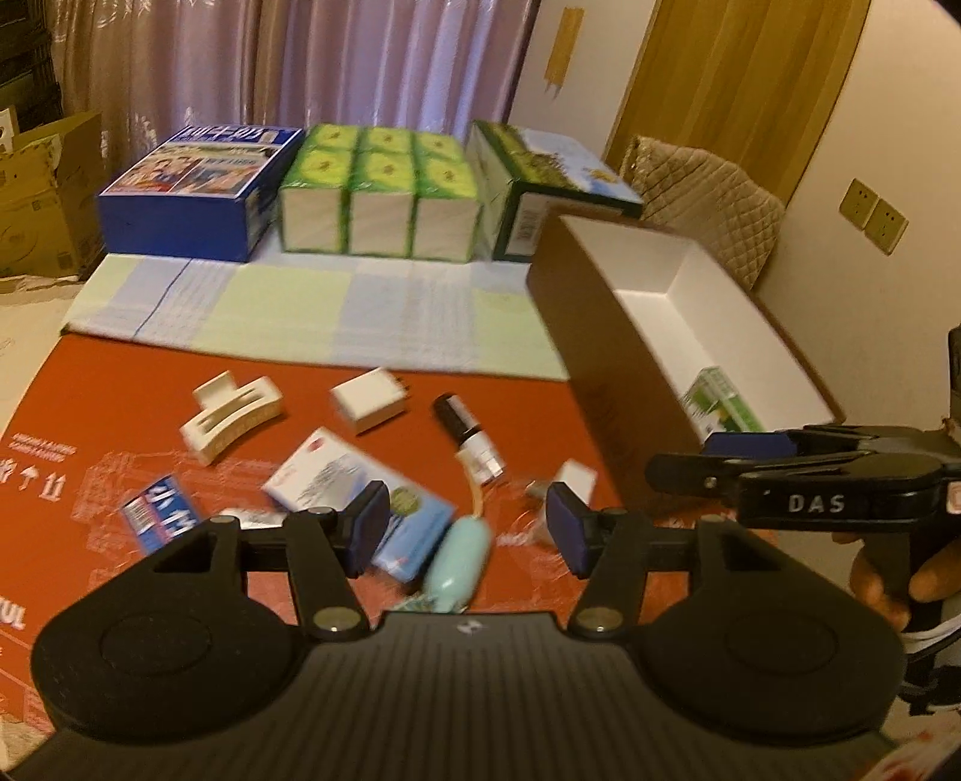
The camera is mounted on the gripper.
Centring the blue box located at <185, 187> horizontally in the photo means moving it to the right.
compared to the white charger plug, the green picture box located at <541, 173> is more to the right in this shot.
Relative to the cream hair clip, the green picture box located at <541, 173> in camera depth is farther.
